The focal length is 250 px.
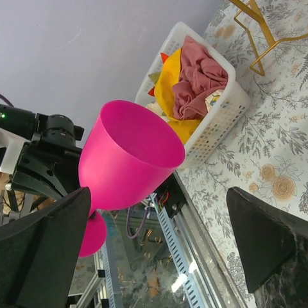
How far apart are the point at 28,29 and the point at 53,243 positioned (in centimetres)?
73.4

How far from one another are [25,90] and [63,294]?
776mm

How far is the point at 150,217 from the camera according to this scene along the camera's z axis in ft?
2.398

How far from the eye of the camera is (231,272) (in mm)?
448

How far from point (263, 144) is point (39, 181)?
0.379 metres

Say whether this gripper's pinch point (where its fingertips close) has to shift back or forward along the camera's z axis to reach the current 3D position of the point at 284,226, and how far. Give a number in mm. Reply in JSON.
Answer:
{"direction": "back", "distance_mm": 69}

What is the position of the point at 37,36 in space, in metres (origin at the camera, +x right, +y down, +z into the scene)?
(-0.311, -0.317, 0.680)

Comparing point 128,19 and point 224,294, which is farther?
point 128,19

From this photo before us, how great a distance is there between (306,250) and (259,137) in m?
0.437

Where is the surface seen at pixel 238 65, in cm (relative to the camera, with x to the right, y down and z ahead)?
(19.3, -20.2, 56.9)

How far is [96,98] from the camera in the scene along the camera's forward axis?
2.712 ft

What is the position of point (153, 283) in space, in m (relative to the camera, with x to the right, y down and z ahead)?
(-0.002, 0.337, 0.644)

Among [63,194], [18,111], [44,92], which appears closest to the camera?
[63,194]

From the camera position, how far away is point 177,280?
0.567 m

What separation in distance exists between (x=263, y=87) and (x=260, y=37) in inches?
4.84

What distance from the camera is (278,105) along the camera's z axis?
451 mm

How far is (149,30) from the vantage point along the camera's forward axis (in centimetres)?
74.1

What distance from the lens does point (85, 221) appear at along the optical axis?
0.135 metres

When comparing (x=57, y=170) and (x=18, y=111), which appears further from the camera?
(x=18, y=111)

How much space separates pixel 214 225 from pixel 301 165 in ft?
0.690

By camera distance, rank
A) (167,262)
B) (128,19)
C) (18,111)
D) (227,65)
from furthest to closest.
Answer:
(128,19) > (167,262) > (227,65) > (18,111)

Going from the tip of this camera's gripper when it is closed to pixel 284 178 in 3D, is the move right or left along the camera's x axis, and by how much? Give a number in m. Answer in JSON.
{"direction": "right", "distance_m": 0.213}

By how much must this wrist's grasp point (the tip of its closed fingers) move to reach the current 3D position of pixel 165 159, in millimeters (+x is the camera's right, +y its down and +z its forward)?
(7, -16, 65)

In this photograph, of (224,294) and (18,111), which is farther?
(224,294)

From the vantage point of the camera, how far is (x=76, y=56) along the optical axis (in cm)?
73.4

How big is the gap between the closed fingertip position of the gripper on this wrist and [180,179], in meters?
0.510

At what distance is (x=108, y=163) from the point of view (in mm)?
198
